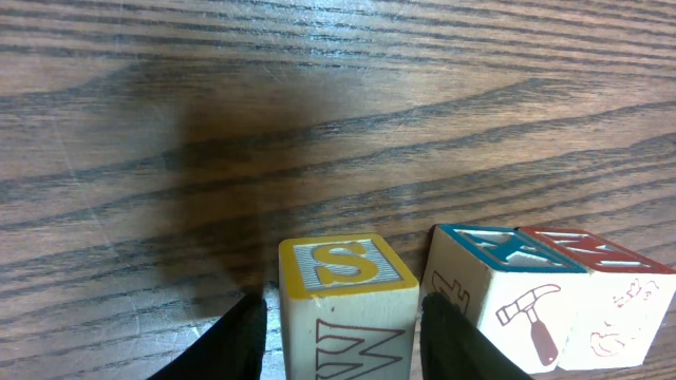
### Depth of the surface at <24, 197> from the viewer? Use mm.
79 mm

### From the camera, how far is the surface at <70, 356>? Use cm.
9.2 cm

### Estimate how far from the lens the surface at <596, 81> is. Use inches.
4.1 in

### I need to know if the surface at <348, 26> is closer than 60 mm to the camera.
no

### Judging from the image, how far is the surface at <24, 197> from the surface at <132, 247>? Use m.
0.025 m

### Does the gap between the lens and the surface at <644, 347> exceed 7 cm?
yes

